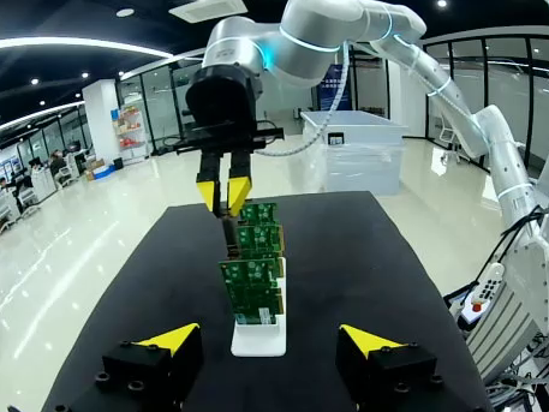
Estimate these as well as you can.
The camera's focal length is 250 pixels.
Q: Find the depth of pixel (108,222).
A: 272.6 cm
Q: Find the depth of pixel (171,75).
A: 505.3 cm
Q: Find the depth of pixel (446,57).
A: 349.8 cm
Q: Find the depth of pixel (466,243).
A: 171.8 cm
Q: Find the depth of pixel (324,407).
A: 23.0 cm
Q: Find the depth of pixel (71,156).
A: 489.2 cm
